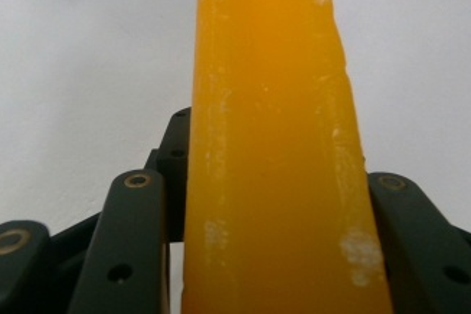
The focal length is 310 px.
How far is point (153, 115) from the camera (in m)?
0.162
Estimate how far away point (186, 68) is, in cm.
16.6
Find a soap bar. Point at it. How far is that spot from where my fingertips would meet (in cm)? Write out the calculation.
Where the fingertips would meet: at (240, 127), depth ≈ 10.8 cm
Soap bar: at (283, 248), depth ≈ 6.4 cm
Forward = object depth - fingertip depth = 6.4 - 10.8 = -4.4 cm
Right of the fingertips ≈ 0.7 cm
Down from the fingertips ≈ 2.7 cm
Distance = sqrt(forward^2 + right^2 + down^2) = sqrt((-4.4)^2 + 0.7^2 + 2.7^2) = 5.2 cm
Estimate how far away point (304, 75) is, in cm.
8.1
